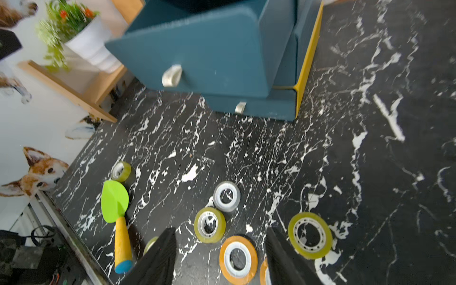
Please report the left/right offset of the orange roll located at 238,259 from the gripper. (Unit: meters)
0.023 meters right.
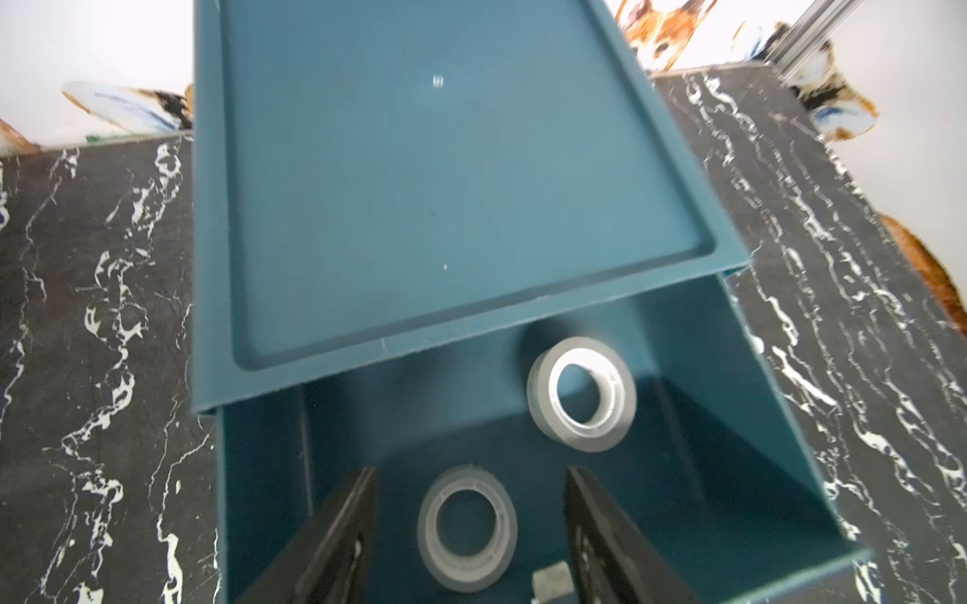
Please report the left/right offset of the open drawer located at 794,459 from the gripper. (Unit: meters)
0.111 meters right.
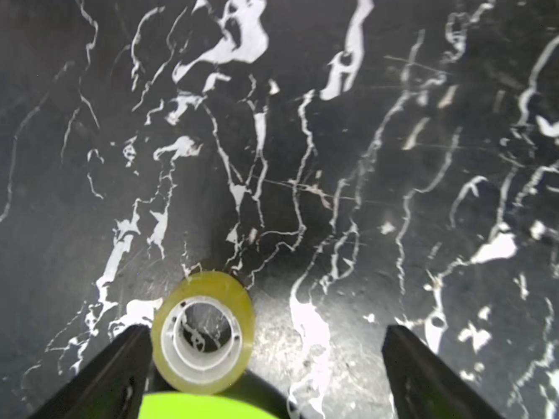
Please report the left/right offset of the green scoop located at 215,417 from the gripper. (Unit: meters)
0.025 meters left.
